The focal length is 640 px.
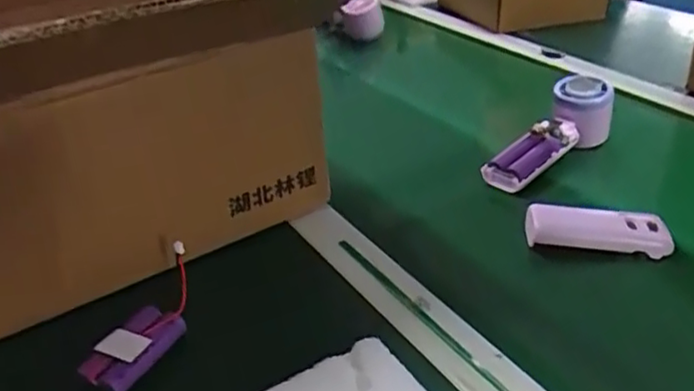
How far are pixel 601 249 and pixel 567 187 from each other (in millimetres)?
143

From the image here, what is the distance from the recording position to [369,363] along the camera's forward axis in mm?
389

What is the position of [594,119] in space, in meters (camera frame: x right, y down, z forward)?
(0.241, -0.074, 0.624)

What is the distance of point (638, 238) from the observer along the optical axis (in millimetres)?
488

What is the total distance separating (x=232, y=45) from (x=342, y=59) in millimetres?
669

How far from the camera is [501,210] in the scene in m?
0.573

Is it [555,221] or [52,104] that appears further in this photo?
[555,221]

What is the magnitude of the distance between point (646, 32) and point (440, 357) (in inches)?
48.48

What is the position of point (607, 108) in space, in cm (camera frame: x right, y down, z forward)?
(25.5, -8.5, 62.6)

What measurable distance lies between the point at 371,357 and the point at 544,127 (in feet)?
1.082

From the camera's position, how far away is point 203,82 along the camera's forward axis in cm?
45.3

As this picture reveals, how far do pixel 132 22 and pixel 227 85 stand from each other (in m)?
0.152

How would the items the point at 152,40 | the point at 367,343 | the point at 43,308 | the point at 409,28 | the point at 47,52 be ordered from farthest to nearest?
the point at 409,28 > the point at 43,308 > the point at 367,343 > the point at 152,40 > the point at 47,52

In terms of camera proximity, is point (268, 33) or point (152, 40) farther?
point (268, 33)

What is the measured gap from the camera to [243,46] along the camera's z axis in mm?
441

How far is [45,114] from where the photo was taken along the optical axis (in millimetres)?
400

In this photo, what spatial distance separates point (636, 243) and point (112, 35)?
0.394 metres

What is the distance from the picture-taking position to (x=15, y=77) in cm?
33.2

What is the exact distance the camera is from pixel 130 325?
1.352 ft

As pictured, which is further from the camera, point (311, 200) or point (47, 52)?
point (311, 200)

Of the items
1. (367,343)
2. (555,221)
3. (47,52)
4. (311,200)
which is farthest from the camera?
(311,200)

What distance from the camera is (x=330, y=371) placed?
385mm

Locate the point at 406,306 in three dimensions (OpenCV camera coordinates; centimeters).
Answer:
(4.2, 7.8, 44.9)
